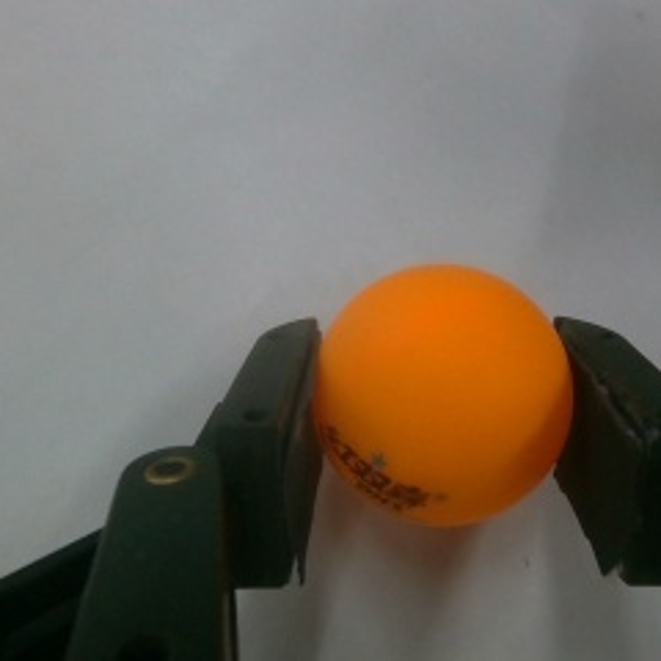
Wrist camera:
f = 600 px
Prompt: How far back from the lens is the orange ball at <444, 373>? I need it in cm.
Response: about 6.7 centimeters

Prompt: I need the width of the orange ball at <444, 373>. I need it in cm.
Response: about 3.2 centimeters

